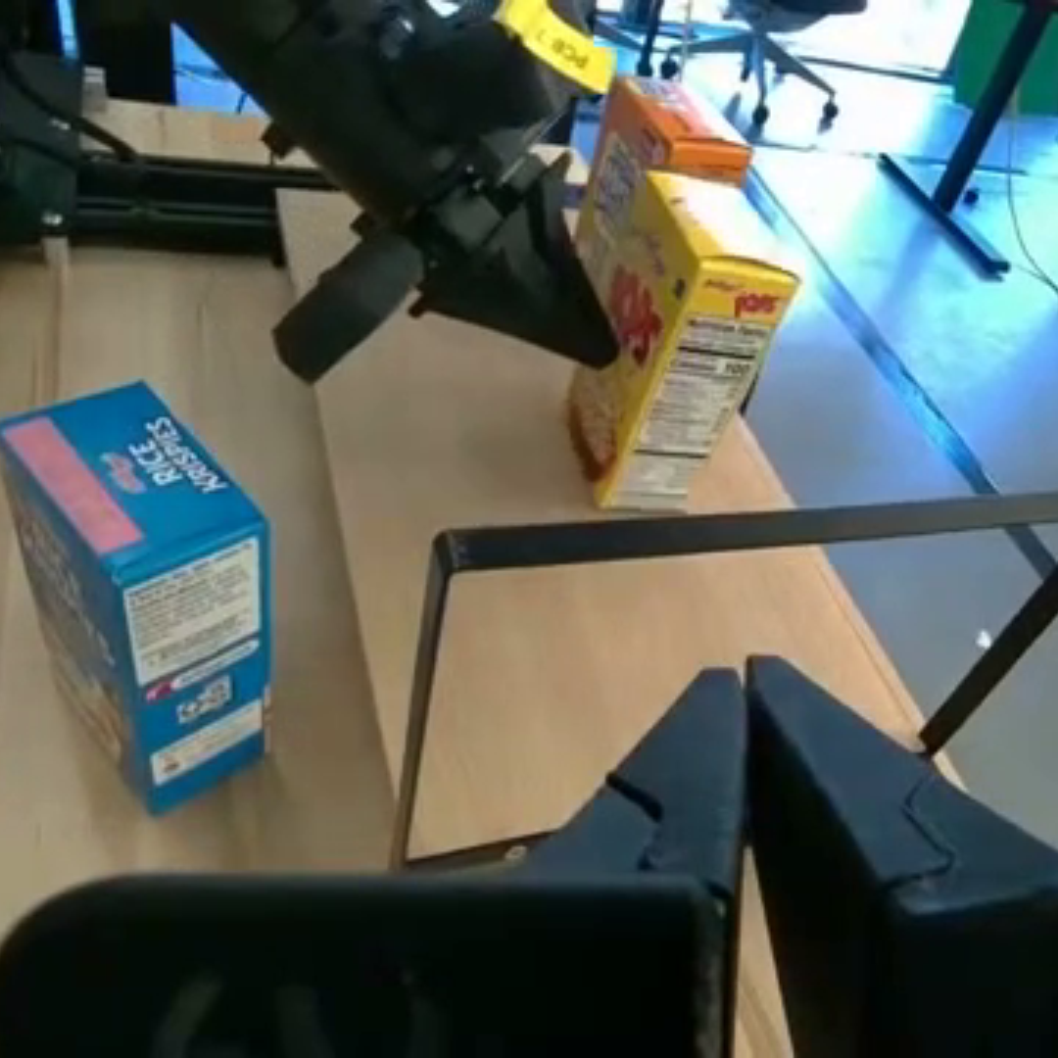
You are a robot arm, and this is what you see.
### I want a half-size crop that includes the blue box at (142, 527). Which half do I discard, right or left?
Right

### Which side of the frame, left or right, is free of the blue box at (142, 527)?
Right

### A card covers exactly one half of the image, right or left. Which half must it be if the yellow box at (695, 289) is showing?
Left

